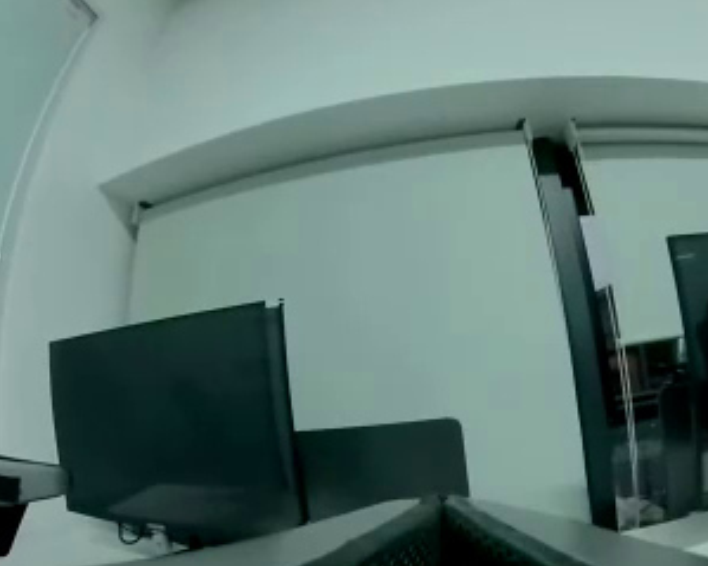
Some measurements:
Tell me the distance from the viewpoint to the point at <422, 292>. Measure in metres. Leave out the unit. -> 0.841
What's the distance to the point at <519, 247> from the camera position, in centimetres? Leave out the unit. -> 79.8
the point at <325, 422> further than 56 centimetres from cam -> yep
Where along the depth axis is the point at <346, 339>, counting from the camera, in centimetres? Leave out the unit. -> 86.5
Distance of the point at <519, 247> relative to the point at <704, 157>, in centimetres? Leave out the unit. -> 71.4
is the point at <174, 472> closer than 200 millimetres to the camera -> nope
